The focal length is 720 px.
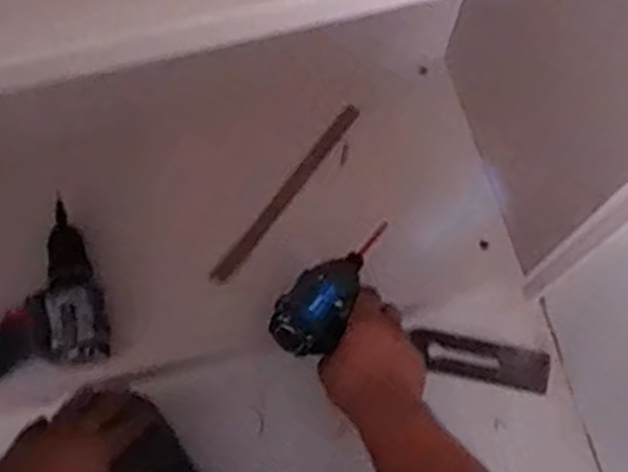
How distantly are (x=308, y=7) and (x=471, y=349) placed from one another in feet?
2.256

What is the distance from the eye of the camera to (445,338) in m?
0.893

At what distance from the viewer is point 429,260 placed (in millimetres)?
853

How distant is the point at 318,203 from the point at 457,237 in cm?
17.0

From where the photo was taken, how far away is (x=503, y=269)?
866mm

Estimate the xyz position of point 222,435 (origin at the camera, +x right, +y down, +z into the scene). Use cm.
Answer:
(-10.5, 22.9, 83.4)

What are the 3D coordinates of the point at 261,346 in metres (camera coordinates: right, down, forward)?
(-0.062, 0.131, 0.857)

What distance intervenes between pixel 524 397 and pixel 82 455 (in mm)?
506

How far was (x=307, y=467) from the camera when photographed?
83.3 centimetres

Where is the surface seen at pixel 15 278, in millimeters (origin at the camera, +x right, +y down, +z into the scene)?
(-392, 55, 940)

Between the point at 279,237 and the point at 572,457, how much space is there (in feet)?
1.379

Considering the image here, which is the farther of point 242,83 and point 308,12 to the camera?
point 242,83

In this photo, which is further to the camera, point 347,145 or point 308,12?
point 347,145

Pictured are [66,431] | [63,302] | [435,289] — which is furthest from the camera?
[435,289]

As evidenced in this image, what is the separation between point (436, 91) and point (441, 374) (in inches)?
13.73

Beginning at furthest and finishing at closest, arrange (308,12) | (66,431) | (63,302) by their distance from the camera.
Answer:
(63,302) > (66,431) > (308,12)

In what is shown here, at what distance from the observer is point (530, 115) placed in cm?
79.2

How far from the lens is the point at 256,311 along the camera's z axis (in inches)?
33.87

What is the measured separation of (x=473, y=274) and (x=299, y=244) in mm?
209

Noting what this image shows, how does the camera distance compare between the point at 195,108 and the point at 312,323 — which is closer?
the point at 312,323

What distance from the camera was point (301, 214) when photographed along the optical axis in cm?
87.8

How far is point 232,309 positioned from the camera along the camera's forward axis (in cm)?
85.4

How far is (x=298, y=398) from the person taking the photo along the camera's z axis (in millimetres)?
854
